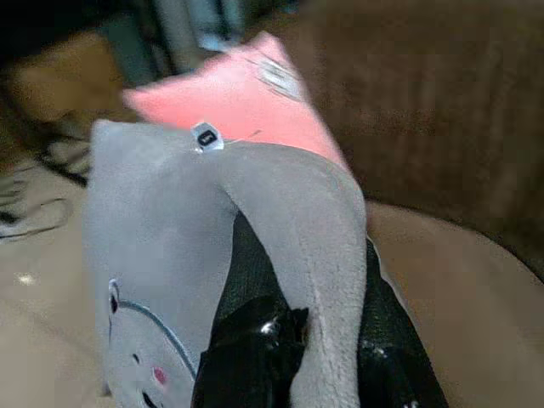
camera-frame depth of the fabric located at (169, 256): 0.116 metres
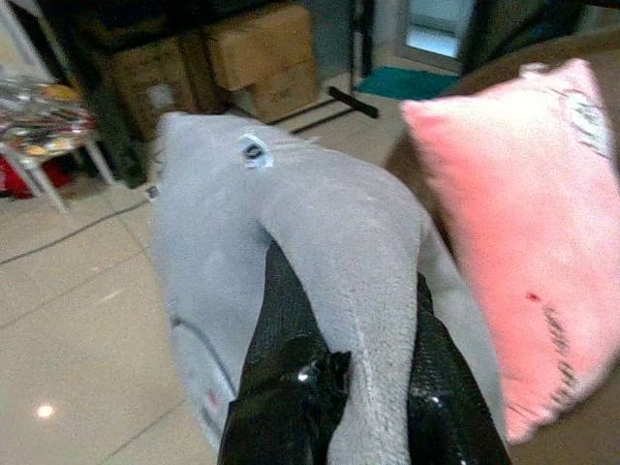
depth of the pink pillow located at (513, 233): 0.406 metres
